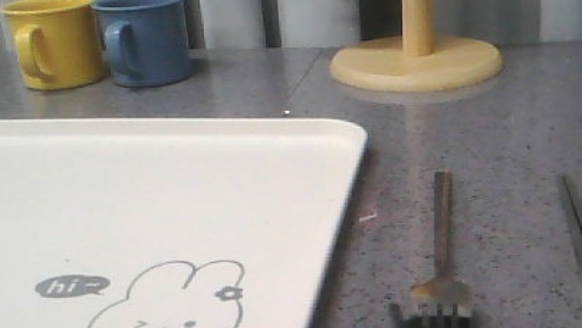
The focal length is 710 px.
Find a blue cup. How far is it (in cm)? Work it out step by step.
Pixel: (142, 26)
Edge pixels: (106, 43), (187, 35)
Size in the image = √((187 − 106)² + (43 − 35)²) = 81 px
Real size ≈ 6.8 cm
Distance from the camera = focal length × real size ÷ size in the image = 710 × 6.8 ÷ 81 = 59.6 cm
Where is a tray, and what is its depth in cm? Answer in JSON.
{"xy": [127, 268], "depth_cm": 32.2}
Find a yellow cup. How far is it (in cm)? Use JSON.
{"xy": [56, 36], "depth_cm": 58.3}
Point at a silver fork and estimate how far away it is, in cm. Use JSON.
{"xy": [443, 299], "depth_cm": 26.3}
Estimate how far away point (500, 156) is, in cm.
42.9
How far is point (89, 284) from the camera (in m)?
0.31
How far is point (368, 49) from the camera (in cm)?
64.1
